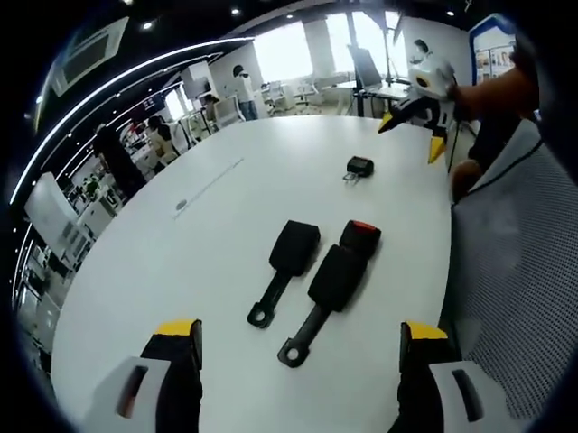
farther target (point (138, 188), point (341, 375))	point (138, 188)
larger camera distance point (237, 363) or point (197, 87)	point (197, 87)
farther item, point (238, 129) vs point (384, 360)	point (238, 129)
distance from camera to point (368, 87)	73 centimeters
point (197, 87) / point (237, 363) distance	384 centimeters
straight-line distance point (368, 87) to point (341, 375)	111 centimeters
